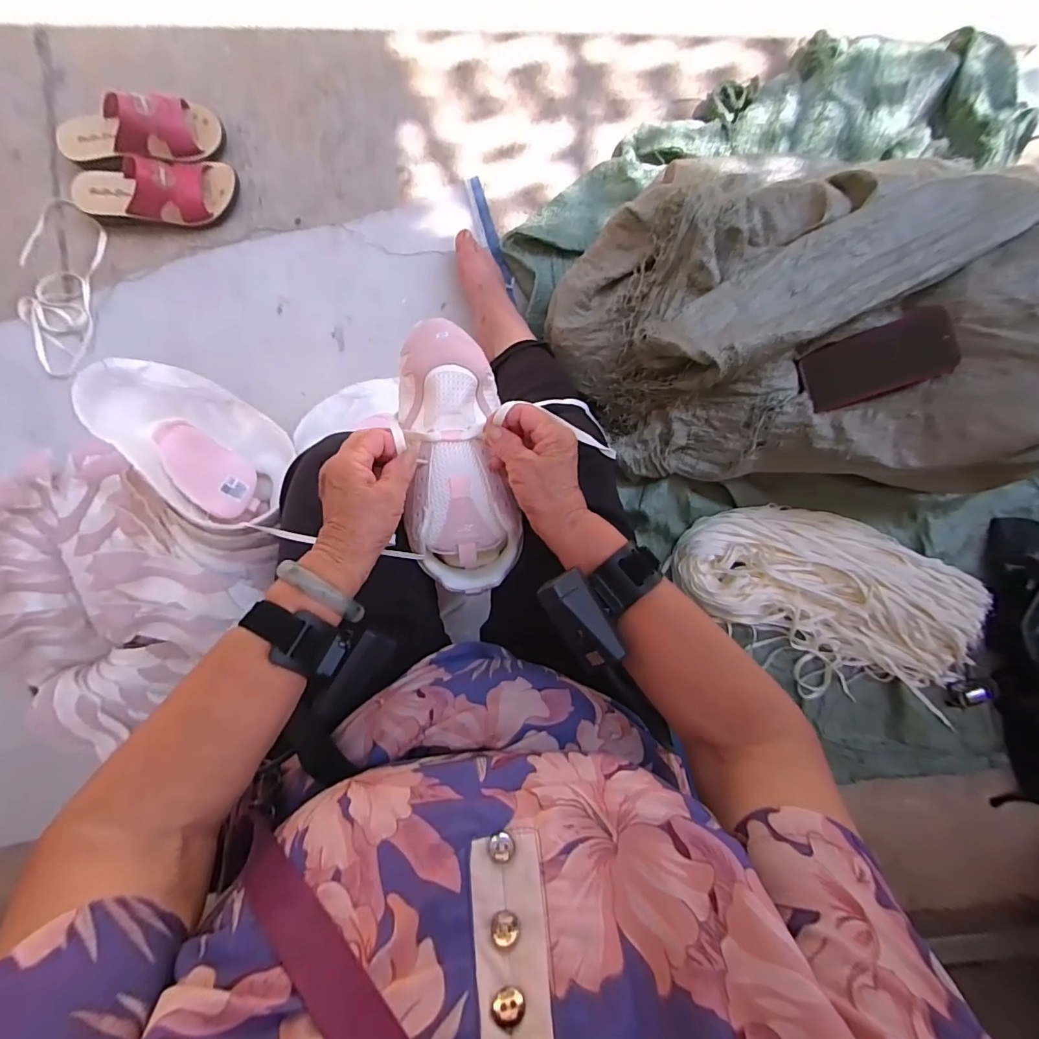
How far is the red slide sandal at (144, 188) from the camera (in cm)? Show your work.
Opposite edges: (70, 185), (236, 196)
Physical size ≈ 24.8 cm
Size in pixels = √((236 - 70)² + (196 - 185)²) = 166 px
Focal length ≈ 480 px
Depth = focal length · physical size / size in pixels = 480 · 24.8 / 166 = 71.7 cm
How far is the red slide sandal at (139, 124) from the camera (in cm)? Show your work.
Opposite edges: (55, 133), (223, 127)
Physical size ≈ 25.3 cm
Size in pixels = √((223 - 55)² + (133 - 127)²) = 168 px
Depth = focal length · physical size / size in pixels = 480 · 25.3 / 168 = 72.3 cm
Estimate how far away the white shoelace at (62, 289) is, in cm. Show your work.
Opposite edges: (70, 201), (44, 372)
Physical size ≈ 26.4 cm
Size in pixels = √((70 - 44)² + (372 - 201)²) = 173 px
Depth = focal length · physical size / size in pixels = 480 · 26.4 / 173 = 73.2 cm
